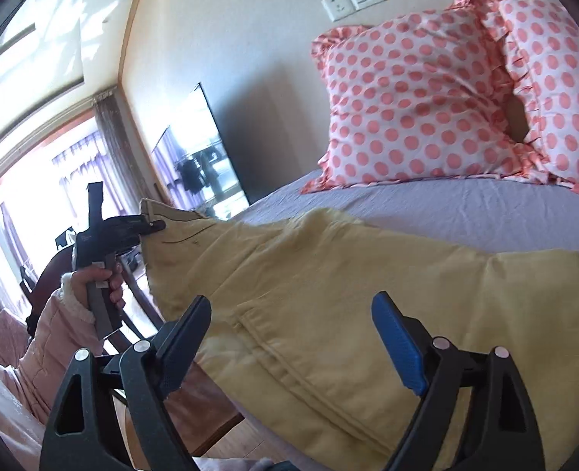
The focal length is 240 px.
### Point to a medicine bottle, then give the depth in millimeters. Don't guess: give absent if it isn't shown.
absent

### Estimate, in the real 3D scene, the distance from point (268, 279) to point (411, 239).
178 millimeters

### What distance is point (183, 236) from the camera at?
377 millimeters

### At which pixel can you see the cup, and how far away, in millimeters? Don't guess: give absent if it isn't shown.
absent

